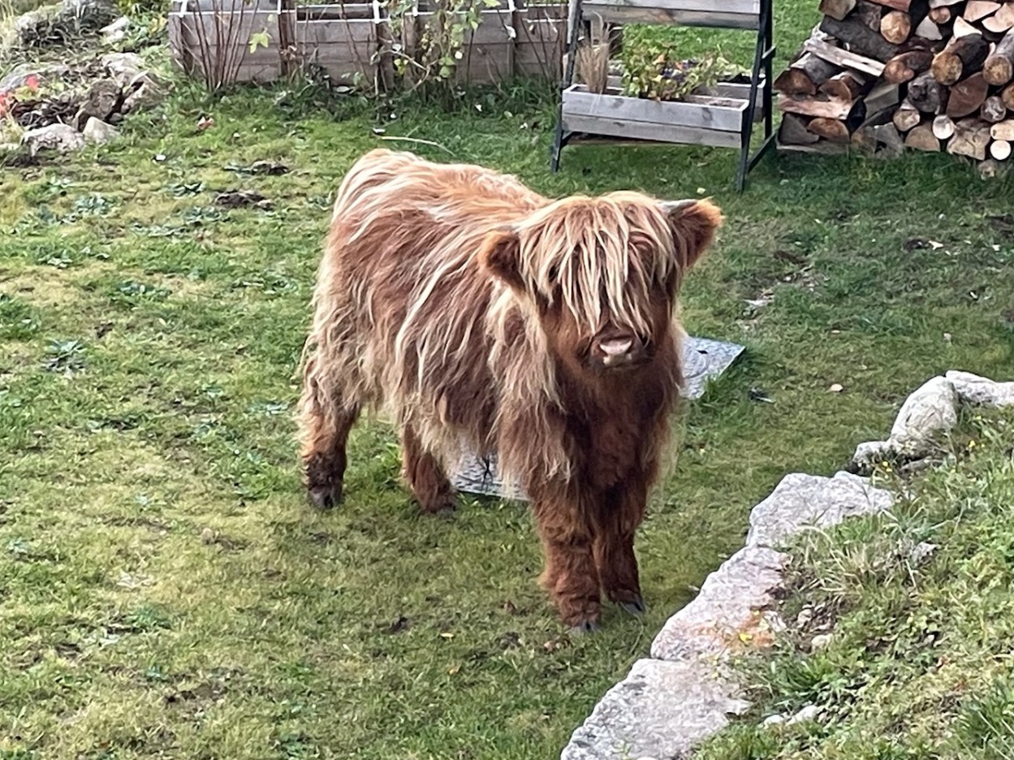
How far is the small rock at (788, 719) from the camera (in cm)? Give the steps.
Edges: (761, 722), (821, 710)
Actual span ~ 13.9 cm
Span in pixels = sqrt((821 - 761)**2 + (722 - 710)**2) = 61 px
Focal length ~ 1410 px
Depth = focal length * actual span / span in pixels = 1410 * 13.9 / 61 = 321.3 cm
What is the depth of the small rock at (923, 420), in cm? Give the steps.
Edges: (889, 441), (955, 391)
Actual span ~ 29.5 cm
Span in pixels = sqrt((955 - 889)**2 + (441 - 391)**2) = 83 px
Depth = focal length * actual span / span in pixels = 1410 * 29.5 / 83 = 501.1 cm
